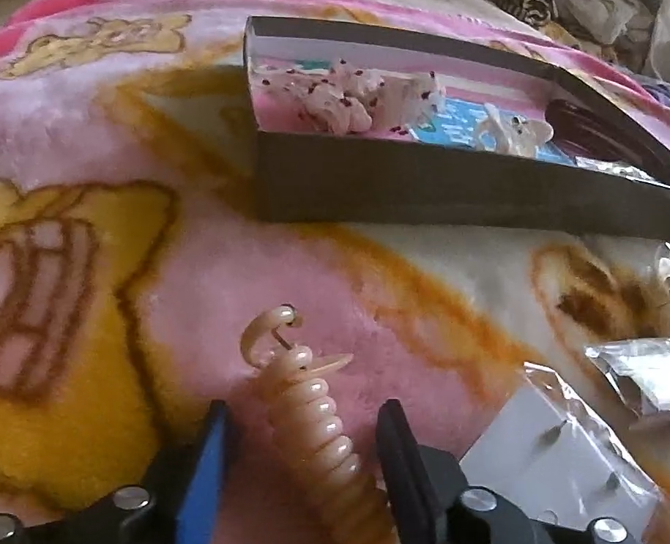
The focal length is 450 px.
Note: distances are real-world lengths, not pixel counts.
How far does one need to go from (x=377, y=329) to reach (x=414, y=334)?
0.041 ft

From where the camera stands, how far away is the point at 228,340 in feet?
0.432

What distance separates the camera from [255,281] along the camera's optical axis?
15.2 centimetres

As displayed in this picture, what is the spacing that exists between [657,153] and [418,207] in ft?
0.792

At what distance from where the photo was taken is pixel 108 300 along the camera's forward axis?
135mm

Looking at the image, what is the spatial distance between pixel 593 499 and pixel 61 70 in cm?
43.8

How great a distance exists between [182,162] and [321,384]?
14.7 centimetres

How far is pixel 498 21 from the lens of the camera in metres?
0.866

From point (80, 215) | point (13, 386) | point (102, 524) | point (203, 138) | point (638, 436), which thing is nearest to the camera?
point (102, 524)

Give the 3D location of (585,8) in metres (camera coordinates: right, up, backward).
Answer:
(0.954, 1.003, -1.291)

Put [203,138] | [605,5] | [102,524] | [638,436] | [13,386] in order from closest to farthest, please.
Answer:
[102,524]
[13,386]
[638,436]
[203,138]
[605,5]

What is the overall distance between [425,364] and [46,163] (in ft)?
0.665

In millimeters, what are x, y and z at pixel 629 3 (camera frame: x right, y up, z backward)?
(1188, 1089, -1271)

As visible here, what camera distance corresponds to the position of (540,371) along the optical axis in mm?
125

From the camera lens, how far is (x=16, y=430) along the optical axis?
0.095 meters

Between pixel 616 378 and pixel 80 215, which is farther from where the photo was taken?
pixel 80 215

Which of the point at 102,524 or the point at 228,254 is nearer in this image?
the point at 102,524

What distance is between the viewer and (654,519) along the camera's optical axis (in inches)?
3.89

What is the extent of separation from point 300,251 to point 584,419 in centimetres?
11.5

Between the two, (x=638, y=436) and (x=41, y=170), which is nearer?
(x=638, y=436)

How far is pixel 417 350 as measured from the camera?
5.52 inches

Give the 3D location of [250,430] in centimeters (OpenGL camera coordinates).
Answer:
(-2.2, -4.2, -11.2)

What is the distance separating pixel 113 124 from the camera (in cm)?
22.6
